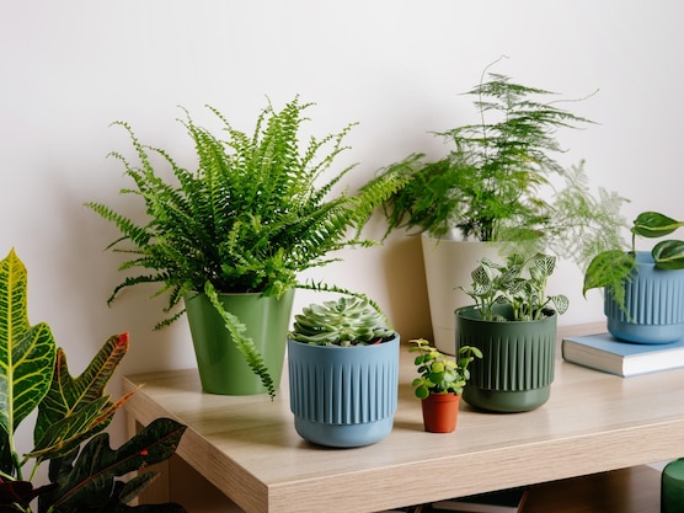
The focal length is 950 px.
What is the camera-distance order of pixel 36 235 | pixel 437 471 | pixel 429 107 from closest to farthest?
pixel 437 471 → pixel 36 235 → pixel 429 107

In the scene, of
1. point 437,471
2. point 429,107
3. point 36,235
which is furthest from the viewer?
point 429,107

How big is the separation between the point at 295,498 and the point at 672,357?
0.71m

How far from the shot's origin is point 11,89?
1276 millimetres

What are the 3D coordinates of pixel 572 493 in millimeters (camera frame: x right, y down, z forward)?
(357, 367, 1471)

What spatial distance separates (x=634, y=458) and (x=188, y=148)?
745mm

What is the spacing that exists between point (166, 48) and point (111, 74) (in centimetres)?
9

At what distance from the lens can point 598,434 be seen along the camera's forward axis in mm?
1092

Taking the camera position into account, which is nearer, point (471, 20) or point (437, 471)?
point (437, 471)

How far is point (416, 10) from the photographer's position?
1.54m

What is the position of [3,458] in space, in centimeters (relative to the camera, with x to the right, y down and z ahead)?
(-37, 22, 105)

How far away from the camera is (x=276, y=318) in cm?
124

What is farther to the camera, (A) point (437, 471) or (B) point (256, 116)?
(B) point (256, 116)

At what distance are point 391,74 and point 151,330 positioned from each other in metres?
0.56

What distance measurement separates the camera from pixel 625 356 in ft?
4.47

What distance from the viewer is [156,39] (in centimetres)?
136

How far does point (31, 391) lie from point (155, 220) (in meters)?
0.30

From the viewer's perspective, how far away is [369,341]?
1.06m

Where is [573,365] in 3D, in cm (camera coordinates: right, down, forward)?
(35, 17, 143)

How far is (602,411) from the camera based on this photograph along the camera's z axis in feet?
3.89

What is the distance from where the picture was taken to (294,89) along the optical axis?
1461 mm

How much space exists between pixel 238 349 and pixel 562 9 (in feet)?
2.88
